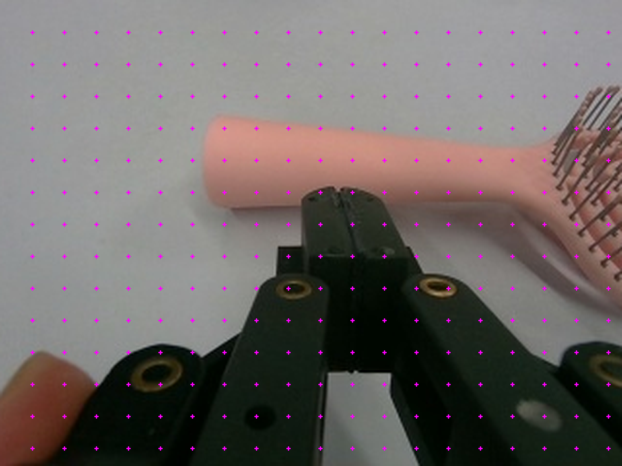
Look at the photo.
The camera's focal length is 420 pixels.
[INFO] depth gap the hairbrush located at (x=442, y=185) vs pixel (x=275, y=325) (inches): 2.4
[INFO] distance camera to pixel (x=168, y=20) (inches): 8.6
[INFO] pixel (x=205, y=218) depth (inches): 6.0
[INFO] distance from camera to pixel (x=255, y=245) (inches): 5.7
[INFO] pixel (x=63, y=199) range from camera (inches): 6.3
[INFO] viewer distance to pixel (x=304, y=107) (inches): 7.0
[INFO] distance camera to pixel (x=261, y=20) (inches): 8.3
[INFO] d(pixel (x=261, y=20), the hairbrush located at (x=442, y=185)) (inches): 5.6
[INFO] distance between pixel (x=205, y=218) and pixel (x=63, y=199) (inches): 2.3
